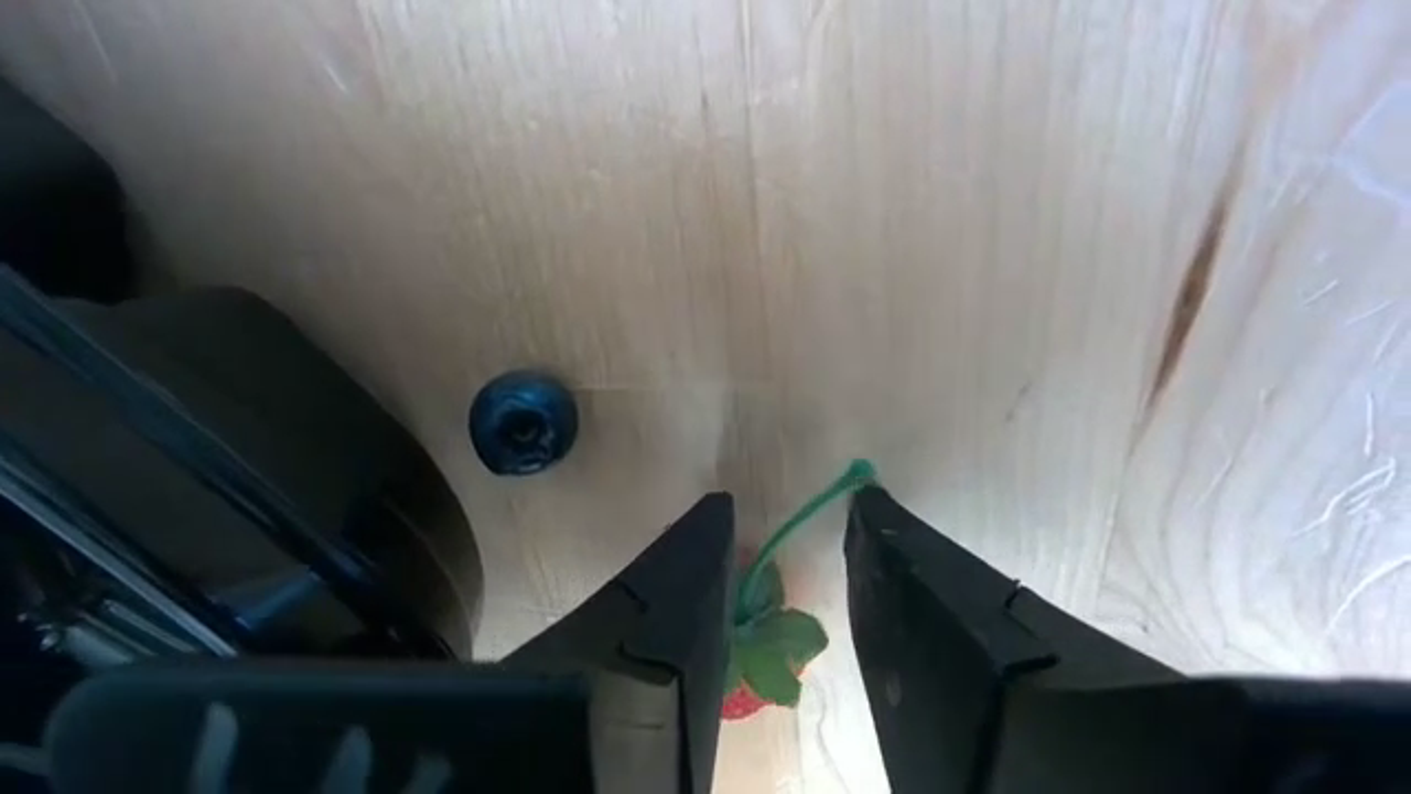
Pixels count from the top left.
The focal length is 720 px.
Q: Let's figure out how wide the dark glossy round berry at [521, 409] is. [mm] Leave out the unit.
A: 15
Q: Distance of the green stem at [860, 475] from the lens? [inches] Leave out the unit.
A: 4.0
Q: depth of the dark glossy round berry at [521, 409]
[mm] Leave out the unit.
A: 99
